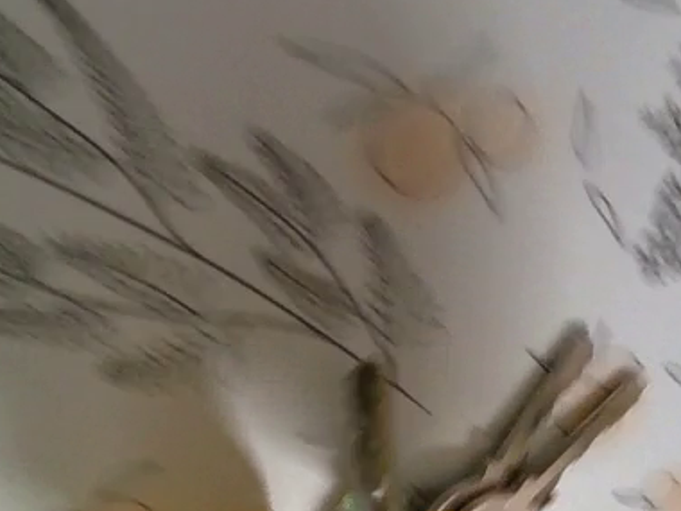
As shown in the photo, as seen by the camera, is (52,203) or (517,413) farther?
(517,413)

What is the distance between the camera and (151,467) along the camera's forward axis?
87 mm

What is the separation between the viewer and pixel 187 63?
0.075m

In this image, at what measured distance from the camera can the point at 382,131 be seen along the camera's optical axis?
8.2 cm

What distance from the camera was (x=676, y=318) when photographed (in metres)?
0.100

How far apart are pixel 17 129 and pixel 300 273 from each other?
0.113ft

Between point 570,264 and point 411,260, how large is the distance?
0.89 inches

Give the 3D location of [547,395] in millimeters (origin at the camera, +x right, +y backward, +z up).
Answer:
(29, -98, -20)

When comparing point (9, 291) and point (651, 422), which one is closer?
point (9, 291)

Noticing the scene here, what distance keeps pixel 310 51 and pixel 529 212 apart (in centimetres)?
3.4

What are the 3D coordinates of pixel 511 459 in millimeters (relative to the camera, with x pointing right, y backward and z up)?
(25, -100, -30)

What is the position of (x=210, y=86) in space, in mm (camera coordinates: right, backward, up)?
(-14, -76, 18)

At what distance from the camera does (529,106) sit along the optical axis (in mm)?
86

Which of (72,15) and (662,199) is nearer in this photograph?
(72,15)

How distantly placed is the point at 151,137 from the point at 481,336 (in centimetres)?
4.9

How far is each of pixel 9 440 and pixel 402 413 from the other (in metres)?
0.049

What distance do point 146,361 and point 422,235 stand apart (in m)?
0.037

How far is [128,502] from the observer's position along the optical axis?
8.7cm

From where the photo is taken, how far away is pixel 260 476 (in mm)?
91

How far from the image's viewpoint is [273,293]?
84 mm

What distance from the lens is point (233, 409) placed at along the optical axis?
0.087 metres
